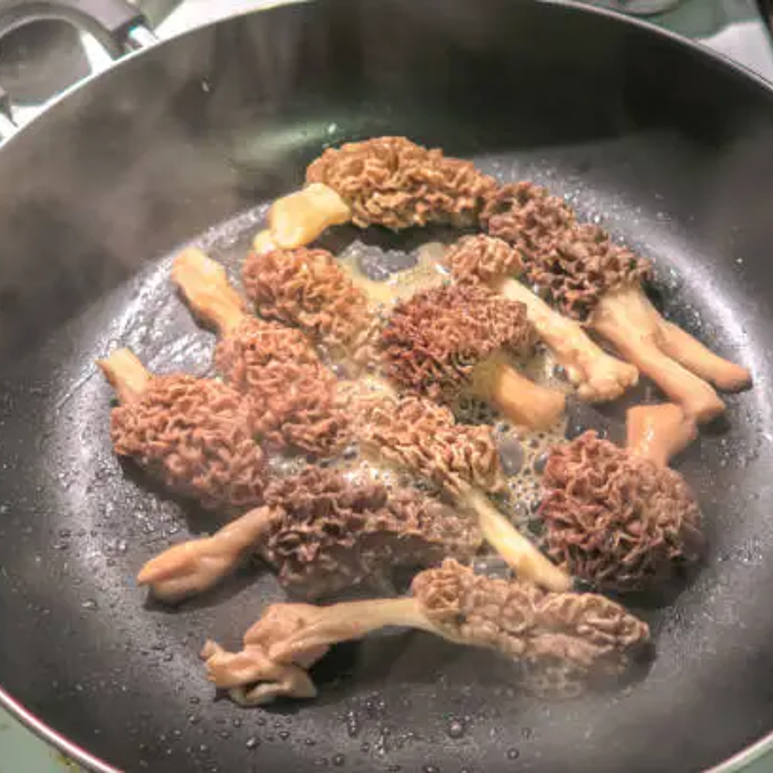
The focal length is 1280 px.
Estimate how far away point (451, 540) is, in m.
0.33
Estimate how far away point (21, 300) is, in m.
0.38
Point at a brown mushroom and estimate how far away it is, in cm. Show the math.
Pixel: (448, 614)
Edges: (201, 652), (645, 626)
Span in pixels = sqrt((645 - 201)^2 + (652 - 626)^2) = 445 px
Actual span ≈ 10.9 cm
Distance = focal length * actual span / span in pixels = 1280 * 10.9 / 445 = 31.4 cm
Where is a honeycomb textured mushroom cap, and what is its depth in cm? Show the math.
Pixel: (533, 626)
Edges: (413, 588), (629, 656)
Span in pixels = sqrt((629 - 413)^2 + (656 - 588)^2) = 226 px
Actual span ≈ 5.5 cm
Distance = focal length * actual span / span in pixels = 1280 * 5.5 / 226 = 31.2 cm
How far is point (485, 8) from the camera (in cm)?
39.8
